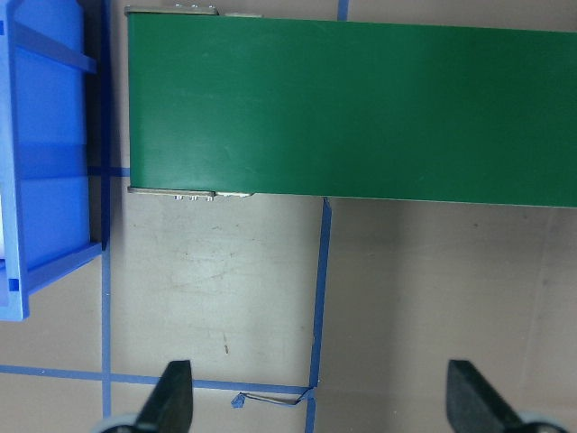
Distance from the spot at x=246, y=330 to the spot at x=58, y=273, in cm? Roughly is fine. Tell me briefly.

My estimate is 20 centimeters.

Give me the range from the camera to the spot at x=368, y=366. Answer in cm. Roughly is fine. Tell me briefly.

It's about 48 centimeters away.

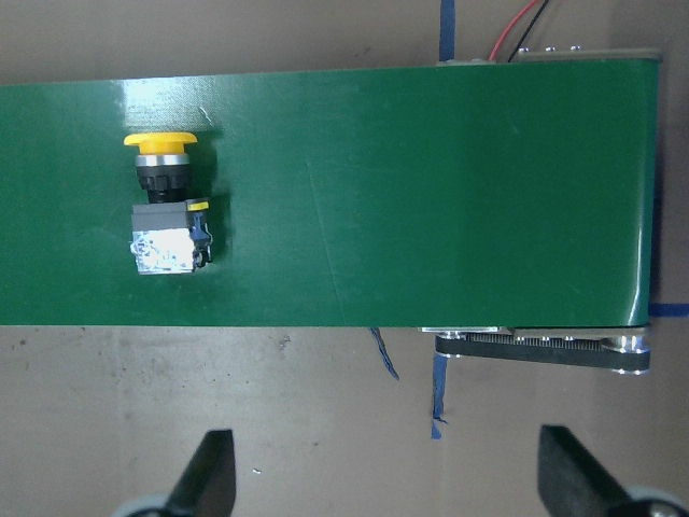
Distance from the spot at x=323, y=267 to the spot at x=278, y=406, in cm? Roughly is fine. Tell me briefly.

My estimate is 15 centimeters.

Give me the range from the camera to the spot at x=293, y=364. Answer in cm. Roughly is fine. Tell me briefly.

It's about 39 centimeters away.

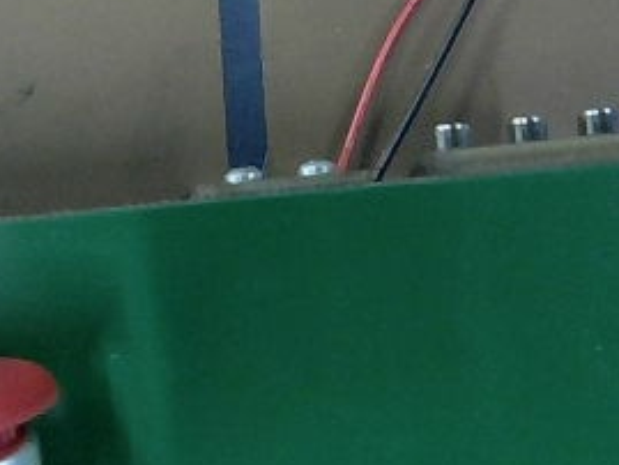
Distance from the spot at x=417, y=146 to the spot at x=491, y=272, in cm? Roughly is fine. Tell me briefly.

My estimate is 7 centimeters.

Give me the range from the camera to the spot at x=491, y=272. Answer in cm. Roughly is fine. Tell me briefly.

It's about 21 centimeters away.

